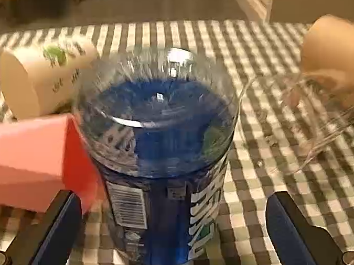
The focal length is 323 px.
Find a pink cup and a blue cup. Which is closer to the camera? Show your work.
Pink cup: at (16, 162), depth ≈ 16.8 cm
Blue cup: at (158, 157), depth ≈ 11.8 cm
Comparison: 11.8 < 16.8
Closer to the camera: blue cup
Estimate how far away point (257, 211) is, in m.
0.21
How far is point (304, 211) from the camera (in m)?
0.20
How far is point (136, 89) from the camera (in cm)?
12.9
